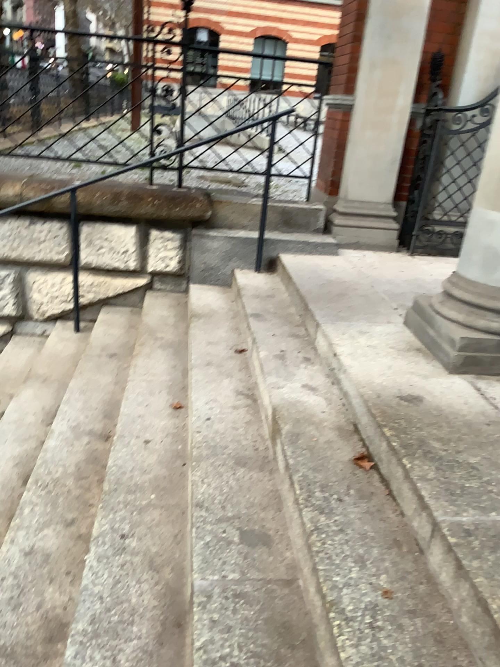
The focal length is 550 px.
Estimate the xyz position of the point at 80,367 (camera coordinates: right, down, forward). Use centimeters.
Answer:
(-105, 26, 344)

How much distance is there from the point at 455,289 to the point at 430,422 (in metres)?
0.78

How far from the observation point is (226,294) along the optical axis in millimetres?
3918

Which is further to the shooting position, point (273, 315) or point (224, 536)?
point (273, 315)

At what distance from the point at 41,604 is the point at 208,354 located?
1501mm

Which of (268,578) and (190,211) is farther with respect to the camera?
(190,211)

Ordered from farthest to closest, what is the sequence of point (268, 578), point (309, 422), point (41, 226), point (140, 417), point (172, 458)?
point (41, 226) → point (140, 417) → point (172, 458) → point (309, 422) → point (268, 578)

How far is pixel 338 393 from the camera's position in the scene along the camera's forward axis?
2.41 meters

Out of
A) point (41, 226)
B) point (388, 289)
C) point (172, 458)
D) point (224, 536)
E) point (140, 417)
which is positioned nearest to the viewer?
point (224, 536)

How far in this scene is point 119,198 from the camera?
403cm

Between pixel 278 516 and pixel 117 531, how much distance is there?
0.56m

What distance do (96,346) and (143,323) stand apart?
35cm

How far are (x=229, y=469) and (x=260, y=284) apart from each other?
1.86m

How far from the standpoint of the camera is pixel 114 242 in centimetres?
419

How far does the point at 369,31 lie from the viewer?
3980 millimetres

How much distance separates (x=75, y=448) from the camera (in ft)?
8.31

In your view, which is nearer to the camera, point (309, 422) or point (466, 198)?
point (309, 422)

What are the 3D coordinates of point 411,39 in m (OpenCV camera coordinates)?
(1.17, -2.07, 3.96)

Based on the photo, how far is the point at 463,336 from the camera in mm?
2383

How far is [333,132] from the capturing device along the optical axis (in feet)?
14.5

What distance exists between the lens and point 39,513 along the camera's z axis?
220 centimetres

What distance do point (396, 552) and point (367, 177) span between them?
3.33 m

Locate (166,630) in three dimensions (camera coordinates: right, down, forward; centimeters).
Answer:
(-23, 86, 156)
